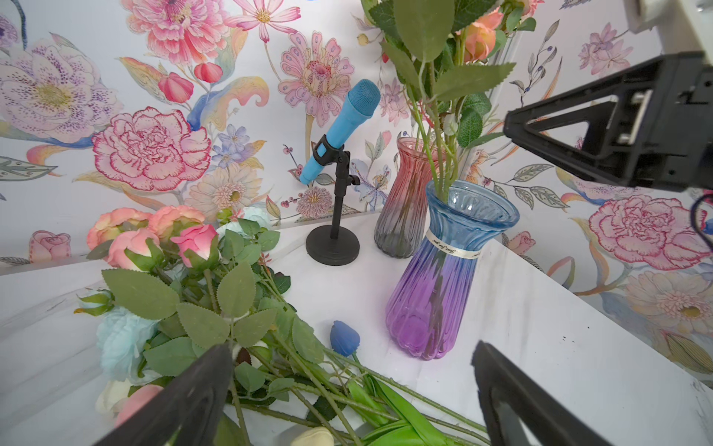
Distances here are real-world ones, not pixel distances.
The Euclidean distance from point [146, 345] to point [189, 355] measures 3.8 centimeters.
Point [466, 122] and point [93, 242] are 47.6 centimeters apart.
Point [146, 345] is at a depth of 23.3 centimeters.
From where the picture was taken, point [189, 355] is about 24.1 centimeters away.
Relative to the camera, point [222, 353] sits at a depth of 9.1 centimeters.
